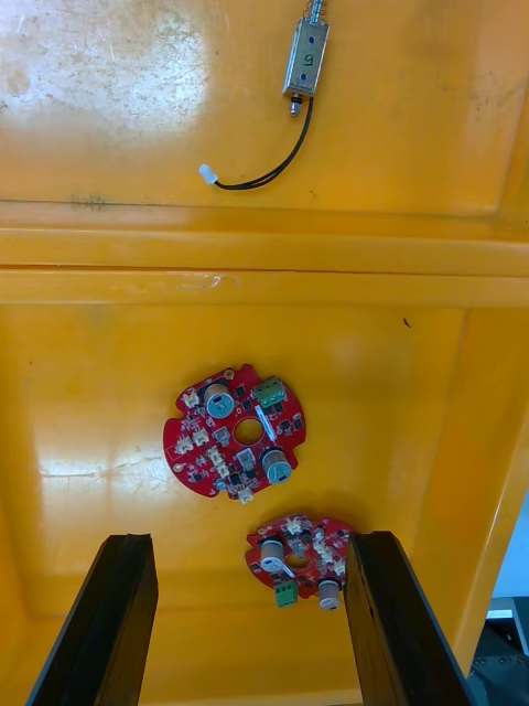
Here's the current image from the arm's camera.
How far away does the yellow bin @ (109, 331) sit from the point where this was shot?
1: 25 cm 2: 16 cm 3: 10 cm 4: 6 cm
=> 1
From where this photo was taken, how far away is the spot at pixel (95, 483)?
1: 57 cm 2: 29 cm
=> 2
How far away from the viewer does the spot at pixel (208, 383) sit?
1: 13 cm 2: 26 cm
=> 2
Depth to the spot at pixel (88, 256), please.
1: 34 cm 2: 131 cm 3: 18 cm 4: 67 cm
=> 3
